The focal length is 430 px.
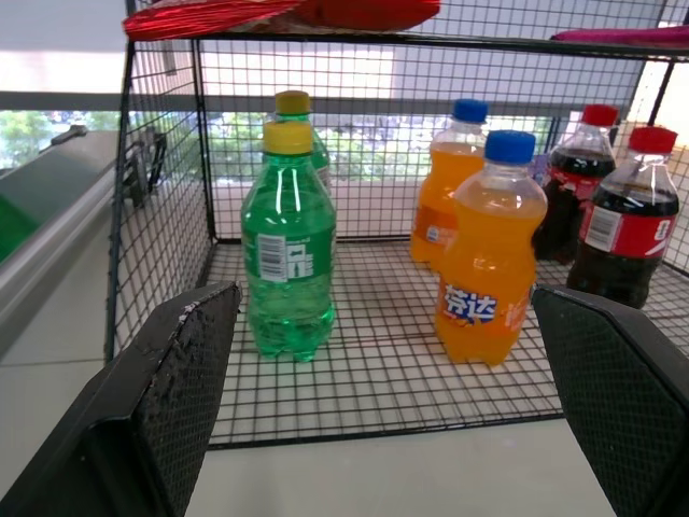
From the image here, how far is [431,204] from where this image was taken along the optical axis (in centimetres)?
38.2

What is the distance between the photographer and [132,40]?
19.5 centimetres

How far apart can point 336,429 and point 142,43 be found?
24.0 cm

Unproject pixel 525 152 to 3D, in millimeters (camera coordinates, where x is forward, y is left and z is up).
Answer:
(246, -106, 64)

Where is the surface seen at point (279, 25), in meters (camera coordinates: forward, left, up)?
(0.207, 0.032, 0.117)

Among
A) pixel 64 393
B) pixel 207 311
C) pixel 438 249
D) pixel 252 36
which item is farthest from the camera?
pixel 438 249

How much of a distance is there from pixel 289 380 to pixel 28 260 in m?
0.194

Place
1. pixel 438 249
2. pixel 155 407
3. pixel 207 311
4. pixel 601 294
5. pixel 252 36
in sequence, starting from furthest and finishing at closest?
pixel 438 249 > pixel 601 294 > pixel 252 36 > pixel 207 311 > pixel 155 407

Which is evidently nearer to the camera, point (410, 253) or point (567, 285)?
point (567, 285)

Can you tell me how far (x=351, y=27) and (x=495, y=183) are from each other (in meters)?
0.122

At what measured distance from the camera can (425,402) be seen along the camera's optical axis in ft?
0.880

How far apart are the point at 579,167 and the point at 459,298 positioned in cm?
21.1

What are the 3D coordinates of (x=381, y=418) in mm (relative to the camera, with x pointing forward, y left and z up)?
(255, -22, -95)

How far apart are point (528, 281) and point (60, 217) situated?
1.174 feet

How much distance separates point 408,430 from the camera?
247 mm

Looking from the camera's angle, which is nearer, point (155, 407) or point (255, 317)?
point (155, 407)

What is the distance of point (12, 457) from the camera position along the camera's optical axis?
8.59 inches

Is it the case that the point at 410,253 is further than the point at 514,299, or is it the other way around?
the point at 410,253

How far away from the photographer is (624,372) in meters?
0.068

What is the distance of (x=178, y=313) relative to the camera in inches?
2.95

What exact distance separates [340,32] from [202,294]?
0.187 metres

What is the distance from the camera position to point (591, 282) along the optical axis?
33.3 centimetres

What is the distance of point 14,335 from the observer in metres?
0.294
